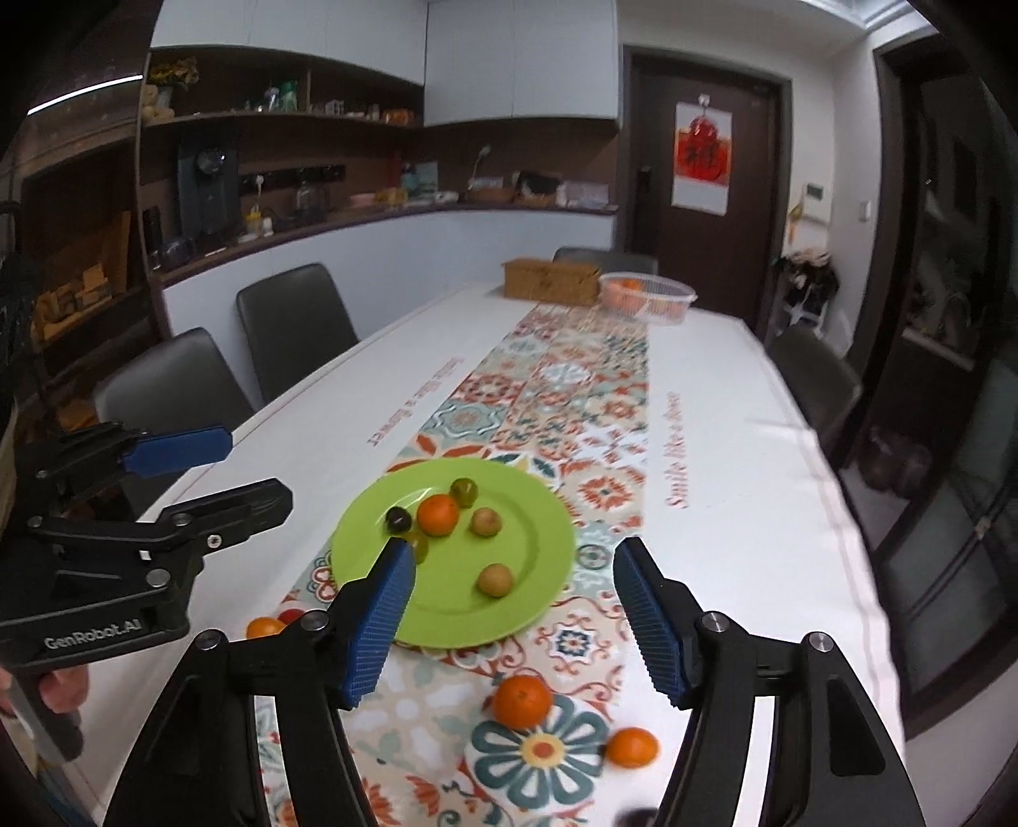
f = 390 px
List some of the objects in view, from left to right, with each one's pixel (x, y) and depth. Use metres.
orange fruit: [264, 626]; 0.235 m
dark gray chair: [295, 322]; 1.003 m
green round fruit: [418, 541]; 0.323 m
orange fruit: [438, 515]; 0.340 m
green round fruit: [465, 491]; 0.374 m
orange fruit: [520, 702]; 0.206 m
green plate: [536, 540]; 0.345 m
brown box: [562, 283]; 0.976 m
dark gray chair: [607, 261]; 1.194 m
orange fruit: [629, 747]; 0.180 m
white plastic basket: [647, 298]; 0.898 m
red hanging decoration: [700, 154]; 1.628 m
dark gray chair: [826, 389]; 0.527 m

